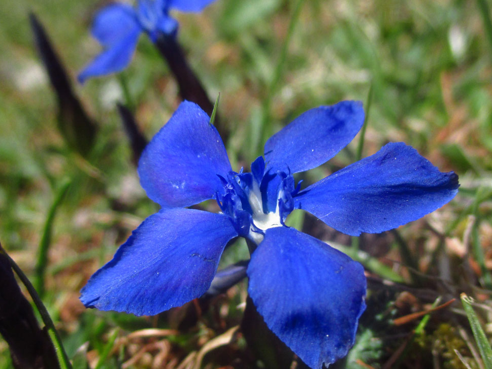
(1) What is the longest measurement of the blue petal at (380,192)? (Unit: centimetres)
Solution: 1.1
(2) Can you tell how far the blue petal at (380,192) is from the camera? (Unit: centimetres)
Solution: 4.0
